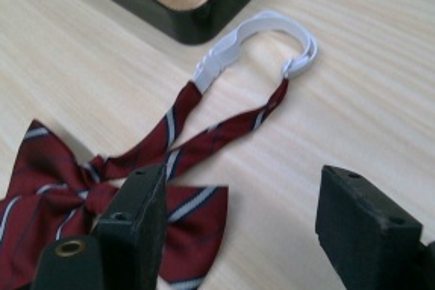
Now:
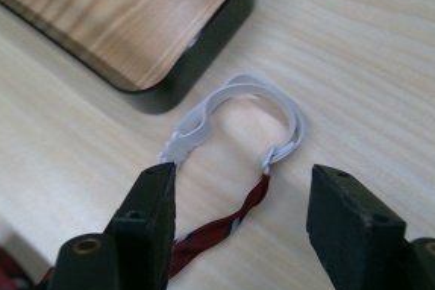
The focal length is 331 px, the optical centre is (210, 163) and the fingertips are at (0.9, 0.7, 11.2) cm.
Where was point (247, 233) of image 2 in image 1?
[268, 130]
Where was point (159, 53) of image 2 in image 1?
out of view
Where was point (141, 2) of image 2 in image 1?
out of view
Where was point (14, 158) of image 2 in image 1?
[71, 79]
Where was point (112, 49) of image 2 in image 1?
out of view
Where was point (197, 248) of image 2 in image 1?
[226, 136]
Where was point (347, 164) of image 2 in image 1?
[354, 81]
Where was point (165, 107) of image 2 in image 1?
[203, 38]
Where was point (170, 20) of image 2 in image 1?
out of view
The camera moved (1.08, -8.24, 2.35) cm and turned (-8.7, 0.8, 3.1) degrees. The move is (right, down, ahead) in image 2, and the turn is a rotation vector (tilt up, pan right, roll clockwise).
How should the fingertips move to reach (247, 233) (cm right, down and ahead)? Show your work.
Match in image 1: (268, 130)
Lens distortion: small
Without the rotation = (268, 130) rotated by (8.7, -0.8, -3.1) degrees = (261, 75)
Disparity in y = 75 - 233 = -158 px
Pixels from centre = 75 - 163 = -88 px
Depth = (focal length · move down - pixels from centre · move ahead) / disparity = (331 · (-8.24) - (-88) · 2.35) / (-158) = (-2727.44 - (-206.8)) / (-158) = -2520.64 / (-158) = 16.0 cm
Right of the camera = (x - centre x) · depth / focal length = (247 - 210) · 16.0 / 331 = 1.8 cm
Down from the camera = (y - centre y) · depth / focal length = (233 - 163) · 16.0 / 331 = 3.4 cm
Offset = (right, down, depth) - fingertips = (1.8, 3.4, 16.0) - (0.9, 0.7, 11.2) = (0.9, 2.7, 4.8) cm
Between the fingers? no
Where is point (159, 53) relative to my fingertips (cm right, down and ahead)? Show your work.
Match in image 1: out of view, so can't triangulate
Depth by eye ≈ 17.7 cm
Right of the camera = (x - centre x) · depth / focal length = (159 - 210) · 17.7 / 331 = -2.7 cm
Down from the camera = (y - centre y) · depth / focal length = (53 - 163) · 17.7 / 331 = -5.9 cm
Offset = (right, down, depth) - fingertips = (-2.7, -5.9, 17.7) - (0.9, 0.7, 11.2) = (-3.6, -6.6, 6.5) cm
Between the fingers? no
